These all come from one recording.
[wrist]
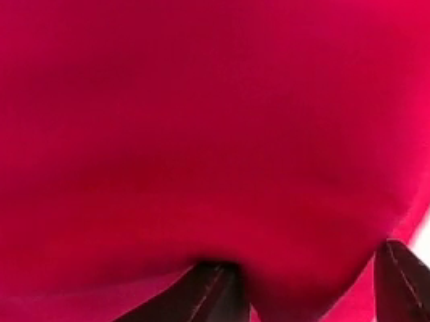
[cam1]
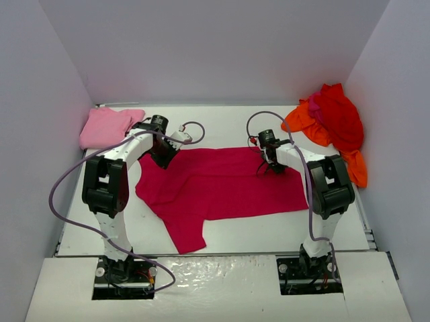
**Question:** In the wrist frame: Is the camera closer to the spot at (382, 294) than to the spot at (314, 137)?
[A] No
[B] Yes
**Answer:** [B] Yes

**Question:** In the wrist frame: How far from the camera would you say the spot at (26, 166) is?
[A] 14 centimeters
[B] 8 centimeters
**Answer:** [A] 14 centimeters

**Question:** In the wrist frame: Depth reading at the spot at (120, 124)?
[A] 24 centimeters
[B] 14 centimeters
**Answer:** [B] 14 centimeters

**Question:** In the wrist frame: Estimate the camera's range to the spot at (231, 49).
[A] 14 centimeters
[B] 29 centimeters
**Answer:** [A] 14 centimeters

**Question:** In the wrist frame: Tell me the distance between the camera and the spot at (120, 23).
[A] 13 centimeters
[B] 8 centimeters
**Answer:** [A] 13 centimeters

